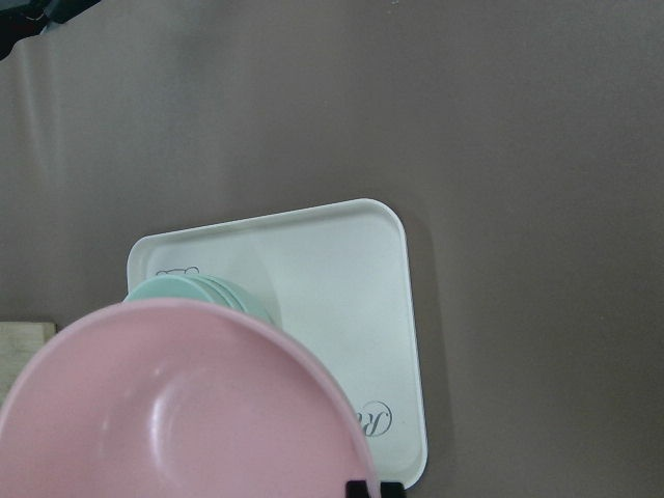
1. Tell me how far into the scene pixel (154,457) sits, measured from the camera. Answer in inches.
about 8.1 inches
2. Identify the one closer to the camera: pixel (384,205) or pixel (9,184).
pixel (384,205)
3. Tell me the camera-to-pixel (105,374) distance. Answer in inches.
about 7.9 inches
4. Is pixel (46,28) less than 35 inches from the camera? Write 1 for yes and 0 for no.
1
